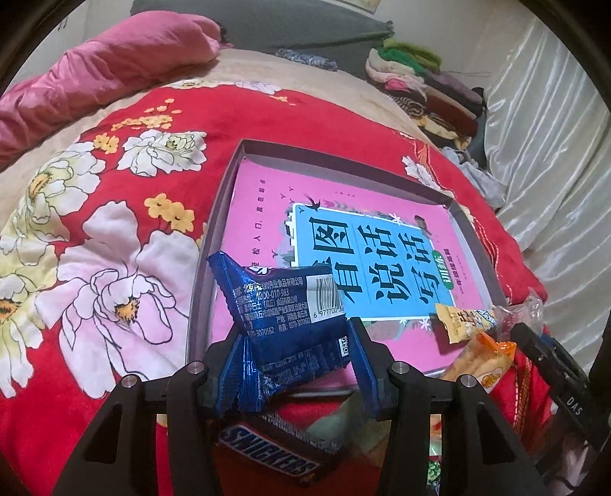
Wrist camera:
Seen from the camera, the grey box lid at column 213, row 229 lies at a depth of 153 mm.
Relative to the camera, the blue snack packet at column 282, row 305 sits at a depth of 95 mm.
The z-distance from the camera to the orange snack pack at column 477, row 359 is 103 mm.
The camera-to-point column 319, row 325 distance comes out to 103 mm.
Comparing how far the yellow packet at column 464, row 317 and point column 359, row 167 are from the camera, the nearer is the yellow packet at column 464, row 317.
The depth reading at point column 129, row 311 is 130 mm.
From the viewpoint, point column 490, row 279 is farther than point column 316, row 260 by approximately 30 mm.
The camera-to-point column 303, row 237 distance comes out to 200 mm.
